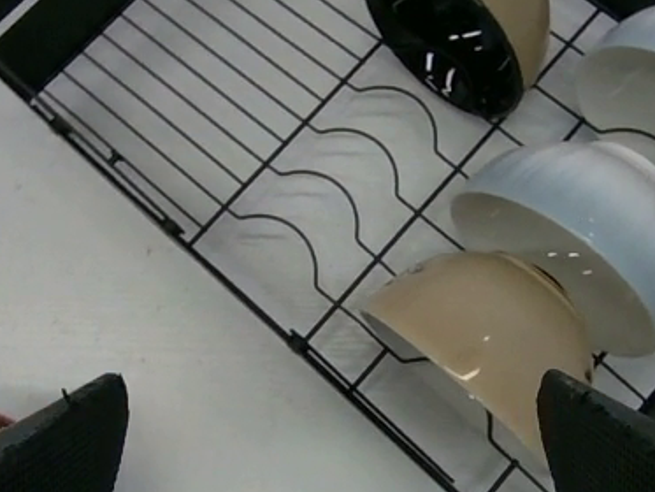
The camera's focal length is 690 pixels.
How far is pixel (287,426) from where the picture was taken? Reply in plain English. Estimated at 38.8 cm.
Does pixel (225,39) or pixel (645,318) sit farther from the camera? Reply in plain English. Pixel (225,39), it's more distant.
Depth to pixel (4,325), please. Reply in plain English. About 42.5 cm from the camera.
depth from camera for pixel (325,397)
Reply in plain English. Pixel (325,397) sits about 39.1 cm away.
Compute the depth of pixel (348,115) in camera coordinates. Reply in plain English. 43.4 cm.
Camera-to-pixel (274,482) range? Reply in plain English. It's about 38.0 cm away.
